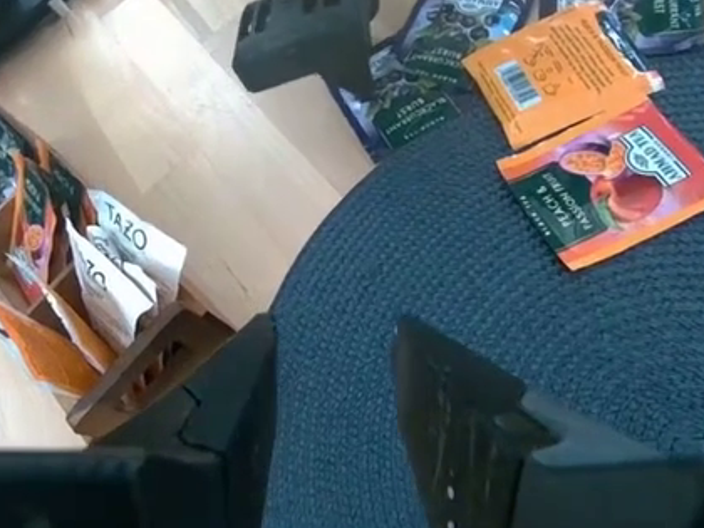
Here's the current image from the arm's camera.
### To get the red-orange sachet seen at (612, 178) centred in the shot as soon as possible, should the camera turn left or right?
right

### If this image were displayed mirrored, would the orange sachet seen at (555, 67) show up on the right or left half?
left

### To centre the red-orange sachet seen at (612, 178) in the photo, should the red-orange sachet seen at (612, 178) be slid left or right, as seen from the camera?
left

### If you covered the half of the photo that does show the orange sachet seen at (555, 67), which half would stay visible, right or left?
left

